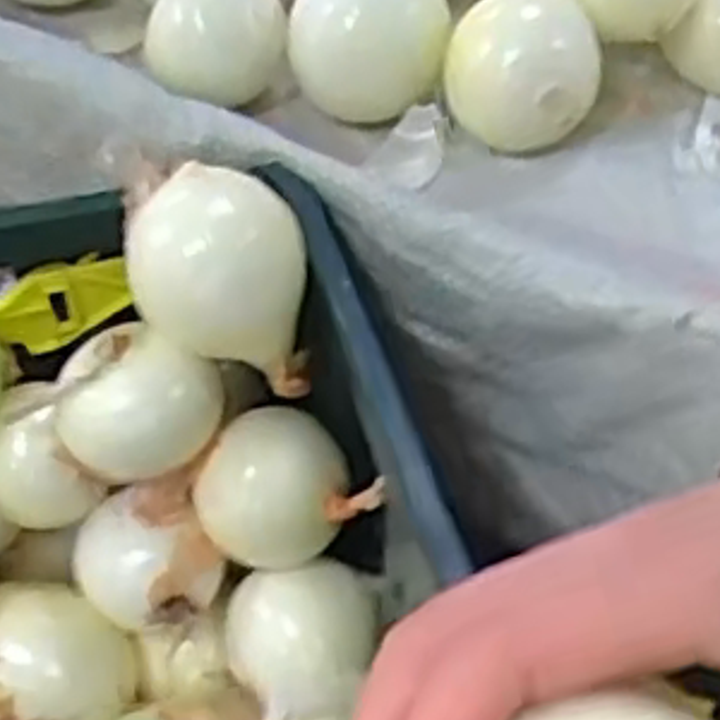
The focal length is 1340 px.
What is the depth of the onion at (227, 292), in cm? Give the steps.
Endpoints: (187, 162), (297, 395)
Physical size ≈ 11.1 cm
Size in pixels = √((297 - 187)² + (395 - 162)²) = 258 px
Distance = focal length × physical size / size in pixels = 1340 × 11.1 / 258 = 57.7 cm
